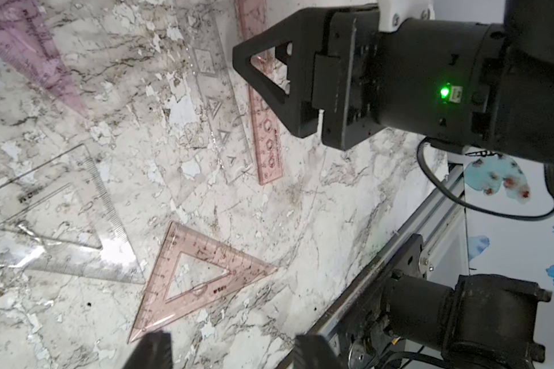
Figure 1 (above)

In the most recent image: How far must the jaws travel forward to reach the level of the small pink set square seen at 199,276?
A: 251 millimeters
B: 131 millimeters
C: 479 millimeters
B
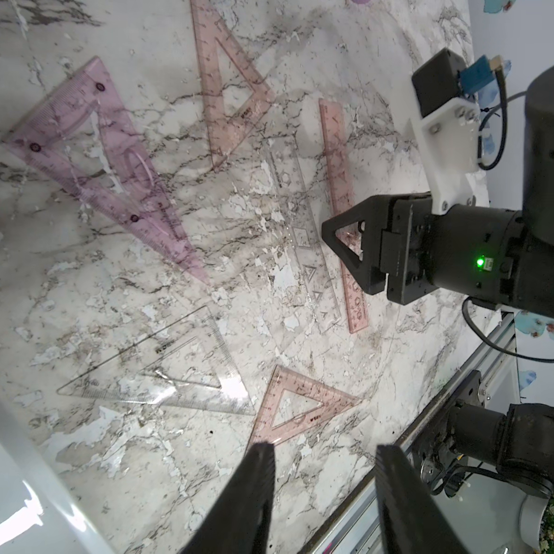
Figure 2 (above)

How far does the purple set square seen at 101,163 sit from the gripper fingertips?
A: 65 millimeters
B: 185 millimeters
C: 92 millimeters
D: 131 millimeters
B
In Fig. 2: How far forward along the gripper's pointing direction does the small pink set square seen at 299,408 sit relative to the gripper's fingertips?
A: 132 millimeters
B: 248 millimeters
A
